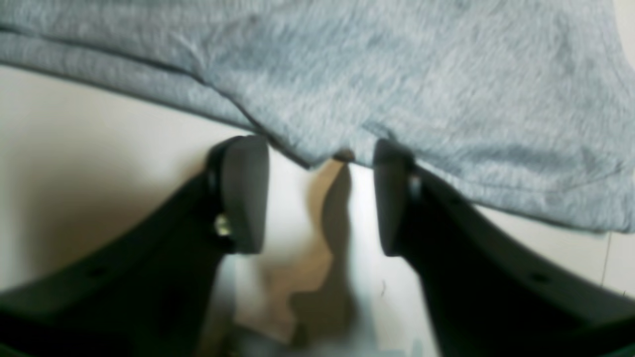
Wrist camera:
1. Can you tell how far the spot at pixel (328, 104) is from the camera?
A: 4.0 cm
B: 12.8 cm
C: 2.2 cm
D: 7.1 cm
B
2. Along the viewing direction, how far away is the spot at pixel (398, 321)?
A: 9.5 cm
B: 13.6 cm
B
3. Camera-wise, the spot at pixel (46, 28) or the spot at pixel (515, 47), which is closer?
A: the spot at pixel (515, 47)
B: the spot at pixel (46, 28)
B
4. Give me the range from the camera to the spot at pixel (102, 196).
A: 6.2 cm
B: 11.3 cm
B
